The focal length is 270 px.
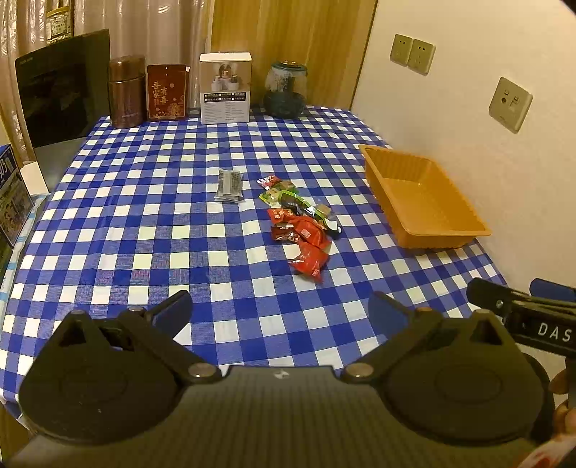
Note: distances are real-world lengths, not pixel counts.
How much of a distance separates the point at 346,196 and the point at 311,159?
0.142 metres

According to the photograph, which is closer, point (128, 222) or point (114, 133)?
point (128, 222)

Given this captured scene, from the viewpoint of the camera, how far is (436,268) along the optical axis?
0.402m

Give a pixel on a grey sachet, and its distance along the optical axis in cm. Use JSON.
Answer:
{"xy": [229, 185], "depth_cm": 46.3}

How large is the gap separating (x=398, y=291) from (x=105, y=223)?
1.549 ft

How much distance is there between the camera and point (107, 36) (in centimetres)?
69.8

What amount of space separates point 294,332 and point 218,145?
18.15 inches

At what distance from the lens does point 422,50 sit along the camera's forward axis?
0.515 meters

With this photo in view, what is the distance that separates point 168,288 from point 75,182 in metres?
0.349

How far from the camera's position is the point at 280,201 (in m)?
0.444

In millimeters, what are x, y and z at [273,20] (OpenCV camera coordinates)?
(-21, -606, 616)

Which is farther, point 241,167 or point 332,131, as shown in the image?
point 332,131

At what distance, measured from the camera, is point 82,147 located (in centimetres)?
52.2

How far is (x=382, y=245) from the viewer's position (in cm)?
42.6

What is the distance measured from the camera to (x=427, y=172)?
57.5 cm

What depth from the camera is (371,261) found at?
0.398 meters

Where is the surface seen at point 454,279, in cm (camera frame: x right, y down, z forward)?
(30.0, 8.9, 38.7)

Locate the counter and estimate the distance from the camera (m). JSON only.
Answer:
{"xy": [144, 216], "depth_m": 0.402}

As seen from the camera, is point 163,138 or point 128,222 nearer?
point 128,222
